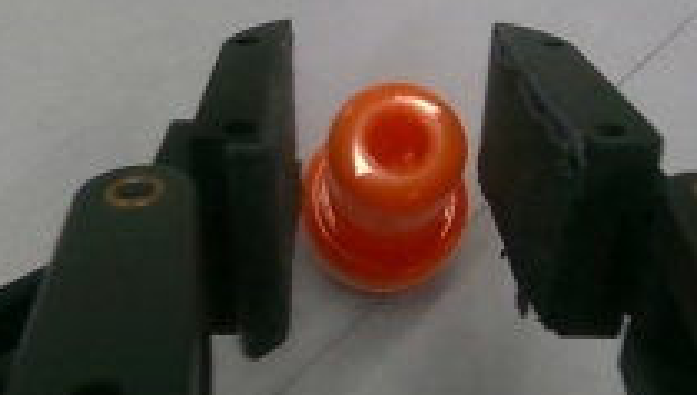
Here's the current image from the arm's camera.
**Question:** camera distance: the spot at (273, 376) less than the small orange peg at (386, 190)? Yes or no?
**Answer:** No

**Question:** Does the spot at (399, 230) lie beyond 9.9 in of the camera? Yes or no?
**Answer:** No

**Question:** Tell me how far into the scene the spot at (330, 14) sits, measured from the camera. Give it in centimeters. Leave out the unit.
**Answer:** 13.5

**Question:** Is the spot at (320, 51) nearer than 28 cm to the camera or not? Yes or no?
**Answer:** Yes

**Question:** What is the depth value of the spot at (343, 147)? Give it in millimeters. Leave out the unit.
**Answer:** 88

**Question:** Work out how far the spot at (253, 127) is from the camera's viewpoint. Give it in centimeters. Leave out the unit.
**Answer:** 7.6

